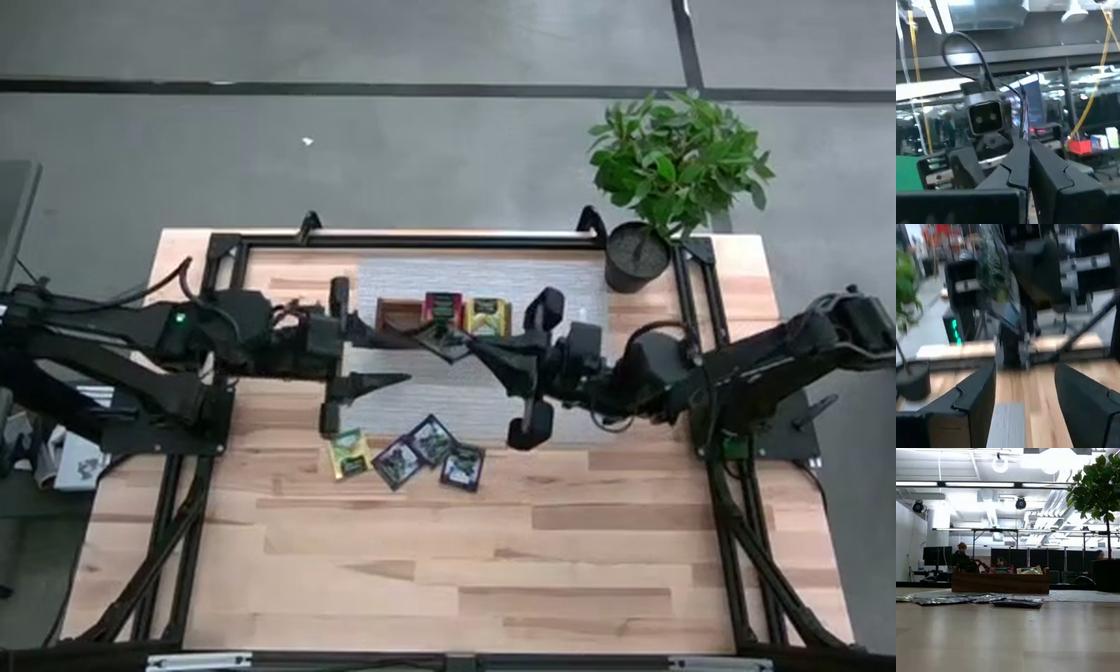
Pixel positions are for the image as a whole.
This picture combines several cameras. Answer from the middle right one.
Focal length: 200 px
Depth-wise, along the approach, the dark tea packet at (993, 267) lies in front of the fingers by 0.130 metres.
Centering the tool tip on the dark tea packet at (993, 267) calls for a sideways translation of 0.030 metres to the left.
